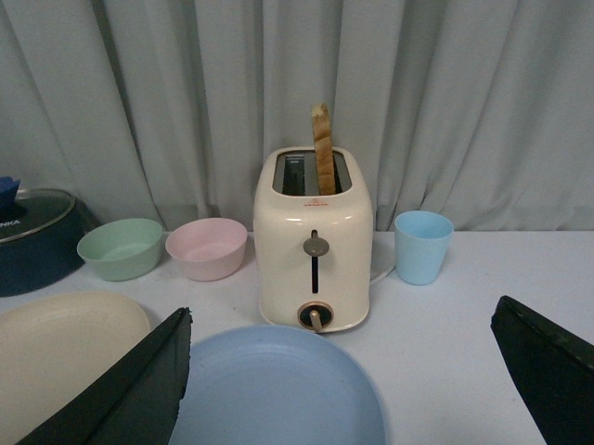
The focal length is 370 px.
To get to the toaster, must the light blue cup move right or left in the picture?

Left

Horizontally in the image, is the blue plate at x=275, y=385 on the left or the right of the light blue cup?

Left

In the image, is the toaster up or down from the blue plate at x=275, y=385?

Up

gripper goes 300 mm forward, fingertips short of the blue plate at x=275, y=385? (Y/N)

N

